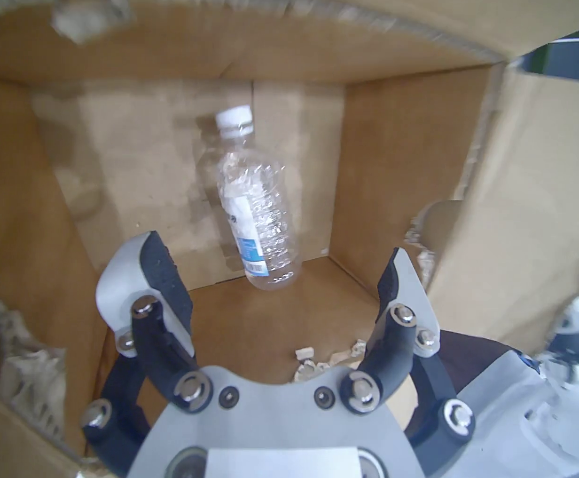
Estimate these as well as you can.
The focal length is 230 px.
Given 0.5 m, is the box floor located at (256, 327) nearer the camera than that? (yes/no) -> Yes
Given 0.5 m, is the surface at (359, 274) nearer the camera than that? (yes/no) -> Yes
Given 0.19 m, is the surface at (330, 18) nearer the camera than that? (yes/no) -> Yes
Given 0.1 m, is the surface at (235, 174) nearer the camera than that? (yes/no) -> No
